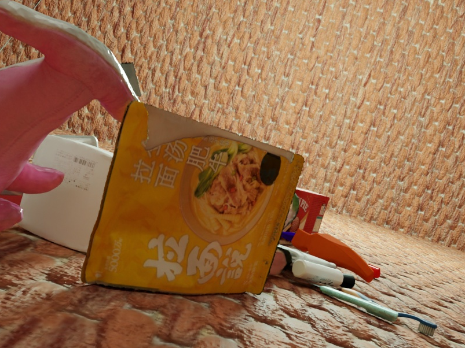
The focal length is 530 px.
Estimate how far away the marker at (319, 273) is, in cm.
73.8
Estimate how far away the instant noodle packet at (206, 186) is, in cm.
51.8
